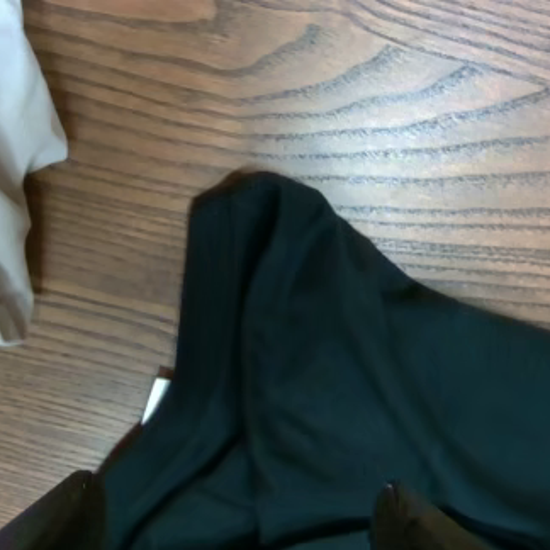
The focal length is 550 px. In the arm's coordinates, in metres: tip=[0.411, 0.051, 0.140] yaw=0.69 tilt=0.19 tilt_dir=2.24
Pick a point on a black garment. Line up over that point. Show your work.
Black garment: at (355, 384)
Spot straight below the gripper: (240, 296)
Gap right in the picture ~ 0.051 m
Gap up in the picture ~ -0.038 m
Picture right, in the arm's axes = (cos(yaw), sin(yaw)) = (cos(0.69), sin(0.69)) = (0.771, 0.637)
Picture up, in the arm's axes = (-sin(yaw), cos(yaw)) = (-0.637, 0.771)
Move = gap right * picture right + gap up * picture up = 0.051 * (0.771, 0.637) + (-0.038) * (-0.637, 0.771) = (0.064, 0.003) m
New position = tip + move = (0.411, 0.051) + (0.064, 0.003) = (0.475, 0.054) m
Distance to move = sqrt(0.064**2 + 0.003**2) = 0.064 m
Lined up to begin with (within 0.02 m)? 0.064 >= 0.02, so no
